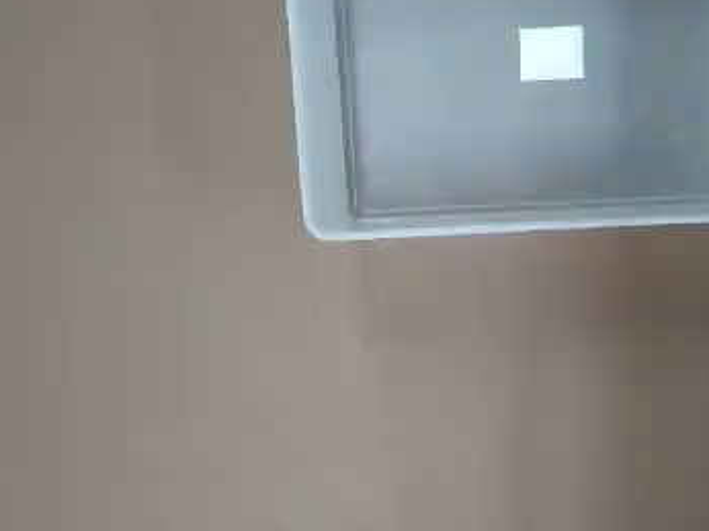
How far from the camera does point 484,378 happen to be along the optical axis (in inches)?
23.40

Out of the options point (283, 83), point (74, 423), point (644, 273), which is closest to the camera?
point (644, 273)

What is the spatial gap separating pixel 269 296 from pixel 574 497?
281 mm

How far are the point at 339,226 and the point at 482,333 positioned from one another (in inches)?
5.64

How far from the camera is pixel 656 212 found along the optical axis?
0.508m

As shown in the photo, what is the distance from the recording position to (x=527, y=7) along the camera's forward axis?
57.8cm

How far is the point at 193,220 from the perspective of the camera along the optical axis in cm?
62.5

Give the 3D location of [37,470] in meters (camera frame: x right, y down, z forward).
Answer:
(-0.249, 0.164, 0.657)

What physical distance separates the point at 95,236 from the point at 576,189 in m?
0.362

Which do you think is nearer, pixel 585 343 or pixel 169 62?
pixel 585 343

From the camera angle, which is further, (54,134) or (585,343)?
(54,134)

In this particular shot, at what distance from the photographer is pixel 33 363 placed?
652 mm

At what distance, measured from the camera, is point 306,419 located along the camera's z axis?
61.9cm

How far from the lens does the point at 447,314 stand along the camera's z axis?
597mm

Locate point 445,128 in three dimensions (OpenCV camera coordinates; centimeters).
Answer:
(6.8, -9.9, 59.3)

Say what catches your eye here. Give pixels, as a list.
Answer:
- clear plastic box (308, 105)

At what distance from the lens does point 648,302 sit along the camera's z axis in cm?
57.2

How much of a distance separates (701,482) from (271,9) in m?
0.476
